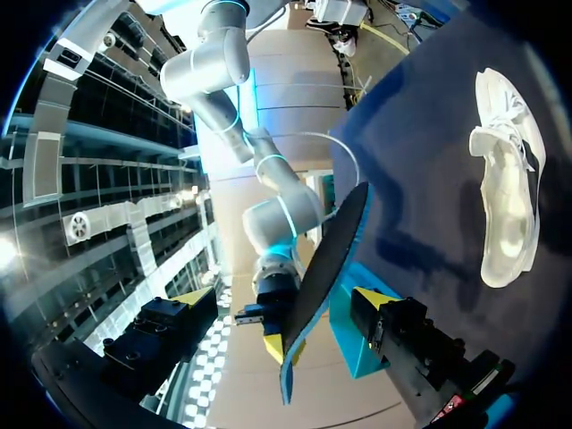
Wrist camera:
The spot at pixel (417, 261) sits 1.3 feet from the camera.
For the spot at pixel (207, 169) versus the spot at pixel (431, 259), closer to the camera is the spot at pixel (431, 259).
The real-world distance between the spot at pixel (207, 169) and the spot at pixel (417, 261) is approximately 6.3 feet.
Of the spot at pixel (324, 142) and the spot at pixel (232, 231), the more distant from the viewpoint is the spot at pixel (232, 231).
